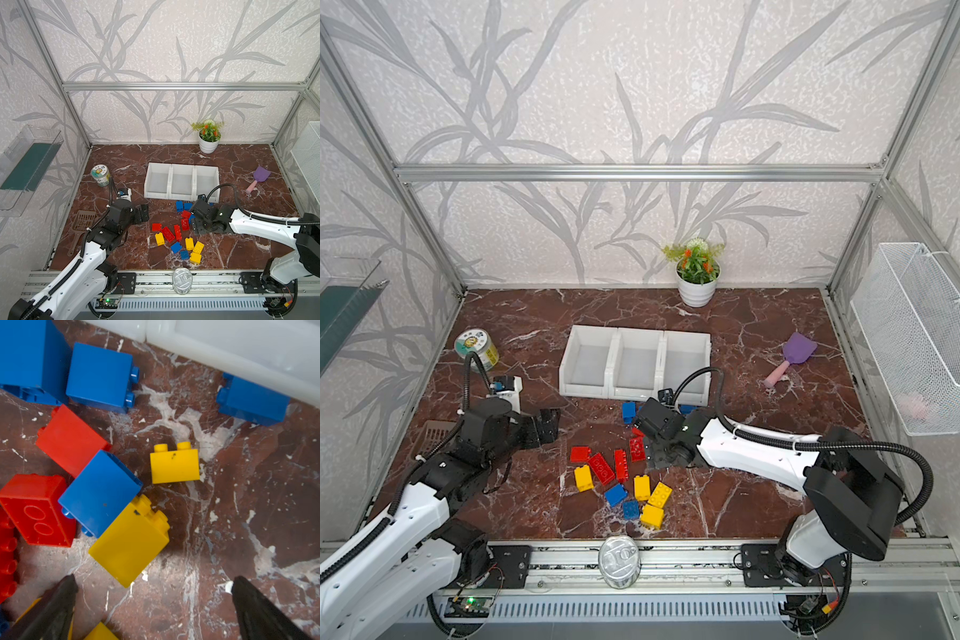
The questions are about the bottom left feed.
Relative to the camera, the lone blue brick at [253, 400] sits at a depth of 118 mm.
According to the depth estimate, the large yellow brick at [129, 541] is 106 mm from the camera.
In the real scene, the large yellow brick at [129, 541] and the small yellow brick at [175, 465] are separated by 53 mm, point to point.
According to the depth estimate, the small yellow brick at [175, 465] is 120 mm from the camera.
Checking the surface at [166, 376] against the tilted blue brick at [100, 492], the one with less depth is the tilted blue brick at [100, 492].
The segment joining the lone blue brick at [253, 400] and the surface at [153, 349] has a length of 77 mm.
